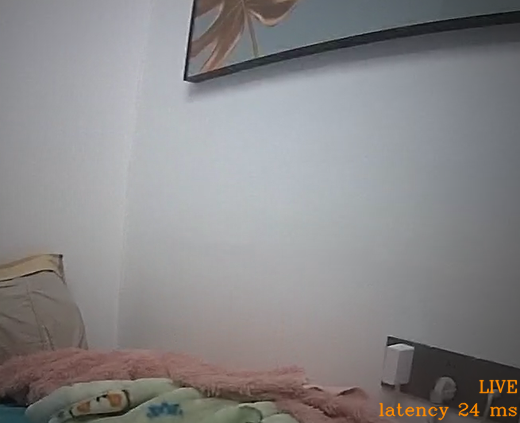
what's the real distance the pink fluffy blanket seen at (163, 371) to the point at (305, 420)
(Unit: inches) ~15.8 inches
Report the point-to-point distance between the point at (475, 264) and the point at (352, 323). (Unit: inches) Estimated: 10.3 inches.
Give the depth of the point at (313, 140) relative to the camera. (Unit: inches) 44.2 inches or so.
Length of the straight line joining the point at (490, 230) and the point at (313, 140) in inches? Roughly 16.2 inches.
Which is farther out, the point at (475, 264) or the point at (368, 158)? The point at (368, 158).
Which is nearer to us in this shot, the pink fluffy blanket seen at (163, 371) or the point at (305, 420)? I'd say the point at (305, 420).
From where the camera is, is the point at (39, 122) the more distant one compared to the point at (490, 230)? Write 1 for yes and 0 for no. 1
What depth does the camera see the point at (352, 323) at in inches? The point at (352, 323) sits about 39.7 inches away.
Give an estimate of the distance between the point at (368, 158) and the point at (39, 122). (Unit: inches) Roughly 36.9 inches.
